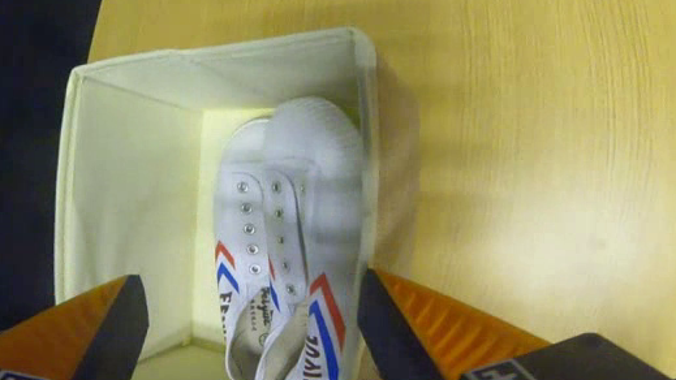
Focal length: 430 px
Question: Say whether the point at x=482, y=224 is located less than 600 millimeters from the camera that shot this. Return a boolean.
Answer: true

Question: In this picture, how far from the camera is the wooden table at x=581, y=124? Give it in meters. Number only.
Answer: 0.287

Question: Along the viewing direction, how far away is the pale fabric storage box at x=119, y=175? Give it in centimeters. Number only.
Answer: 27.8

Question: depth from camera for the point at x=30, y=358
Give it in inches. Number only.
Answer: 3.3

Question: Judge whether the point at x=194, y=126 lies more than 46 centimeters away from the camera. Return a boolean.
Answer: false

